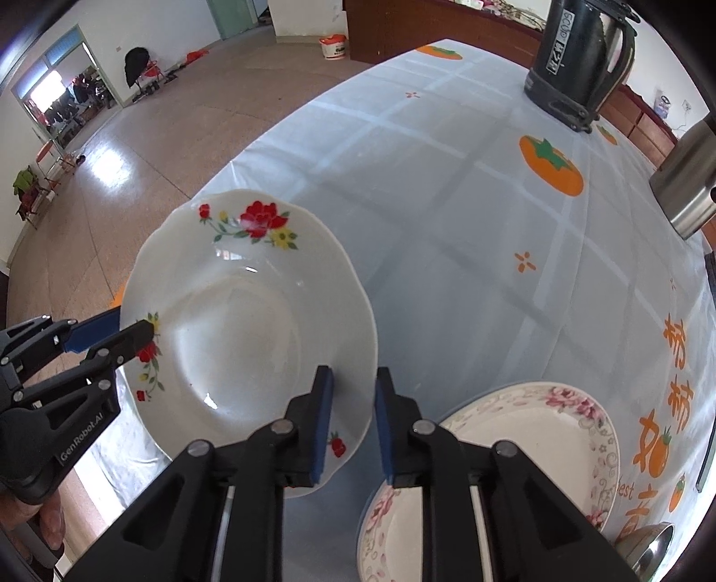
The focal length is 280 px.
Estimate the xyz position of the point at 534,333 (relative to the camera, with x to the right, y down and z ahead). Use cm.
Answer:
(12.9, 1.9, 16.0)

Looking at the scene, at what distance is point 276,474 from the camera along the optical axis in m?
0.06

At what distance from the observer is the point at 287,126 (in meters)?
0.25

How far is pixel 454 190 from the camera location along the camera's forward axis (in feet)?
0.66

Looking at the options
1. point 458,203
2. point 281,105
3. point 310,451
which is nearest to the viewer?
point 310,451

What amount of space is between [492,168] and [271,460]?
0.27 metres

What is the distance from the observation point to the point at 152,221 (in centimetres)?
134.9

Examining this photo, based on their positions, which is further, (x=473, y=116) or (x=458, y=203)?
(x=473, y=116)

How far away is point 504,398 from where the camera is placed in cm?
11.7

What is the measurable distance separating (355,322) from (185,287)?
0.12 metres

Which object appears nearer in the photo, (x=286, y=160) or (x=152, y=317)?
(x=152, y=317)

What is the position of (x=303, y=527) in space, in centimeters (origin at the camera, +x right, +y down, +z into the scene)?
(-3.0, 14.1, 13.2)

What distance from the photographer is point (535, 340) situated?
0.16m

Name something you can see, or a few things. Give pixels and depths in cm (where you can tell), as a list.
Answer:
- silver kettle (687, 188)
- pink-flowered plate (537, 439): 12.9 cm
- cloth (429, 188): 20.4 cm
- black kettle (579, 58)

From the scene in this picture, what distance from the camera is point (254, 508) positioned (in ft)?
0.15

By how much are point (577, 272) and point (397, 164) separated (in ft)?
0.60

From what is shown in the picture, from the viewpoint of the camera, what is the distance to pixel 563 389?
4.35 inches

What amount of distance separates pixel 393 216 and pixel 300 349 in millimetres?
120
